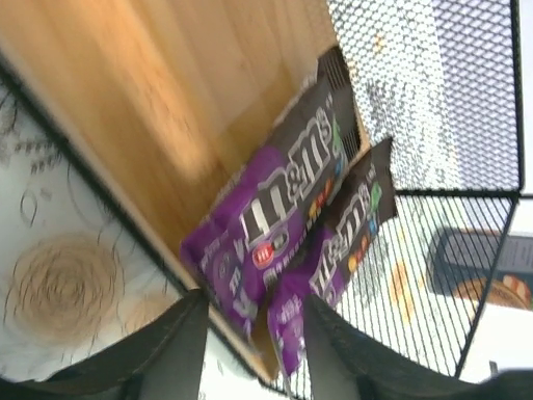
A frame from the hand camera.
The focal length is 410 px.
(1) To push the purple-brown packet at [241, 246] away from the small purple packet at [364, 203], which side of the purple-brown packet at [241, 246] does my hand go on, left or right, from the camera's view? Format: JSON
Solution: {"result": "right"}
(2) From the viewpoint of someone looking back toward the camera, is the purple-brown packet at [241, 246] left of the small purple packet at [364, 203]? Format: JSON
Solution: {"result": "no"}
